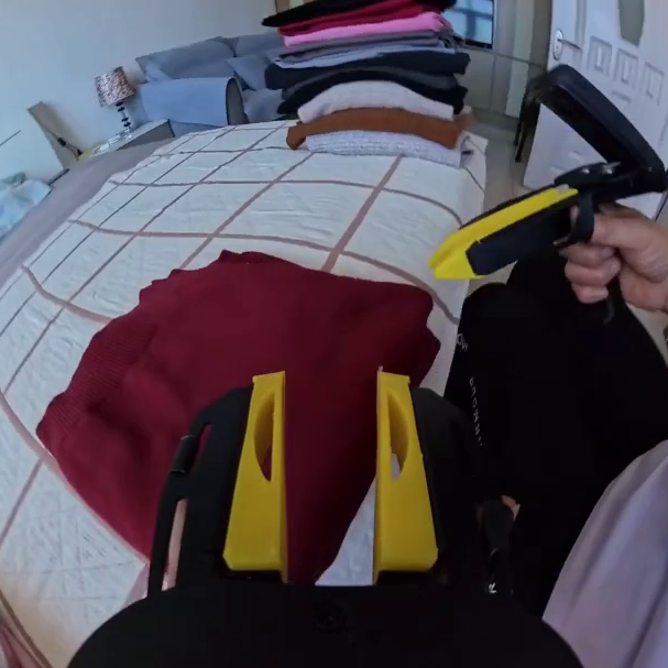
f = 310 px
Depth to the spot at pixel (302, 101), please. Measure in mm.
I'd estimate 604 mm.
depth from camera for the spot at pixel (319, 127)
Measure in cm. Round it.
I'd estimate 64 cm.
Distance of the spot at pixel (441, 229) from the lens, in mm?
Somewhere near 462 mm.
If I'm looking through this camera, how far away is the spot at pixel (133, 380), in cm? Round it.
I'd say 27 cm.
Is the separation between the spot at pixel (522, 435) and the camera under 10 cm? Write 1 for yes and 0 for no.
0
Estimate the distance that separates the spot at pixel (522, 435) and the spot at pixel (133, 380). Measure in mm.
About 444 mm apart.
